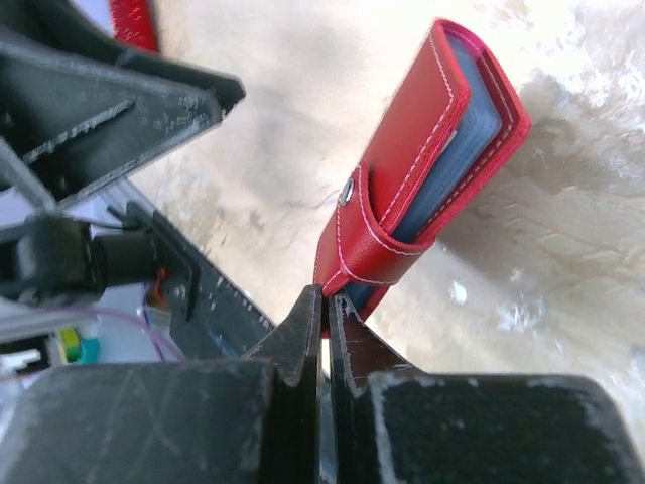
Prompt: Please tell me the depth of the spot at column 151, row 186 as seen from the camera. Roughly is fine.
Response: about 19 in

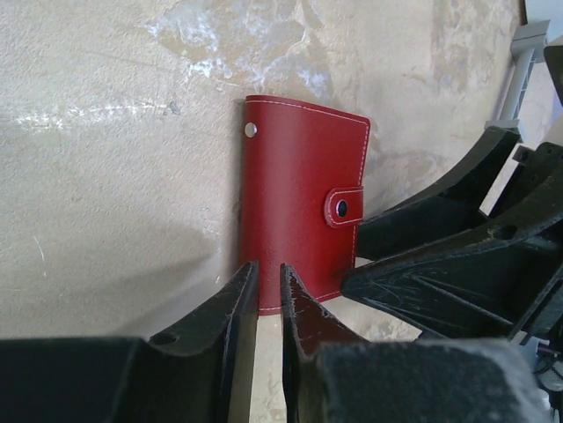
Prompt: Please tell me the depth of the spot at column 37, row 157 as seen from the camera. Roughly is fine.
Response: about 5 in

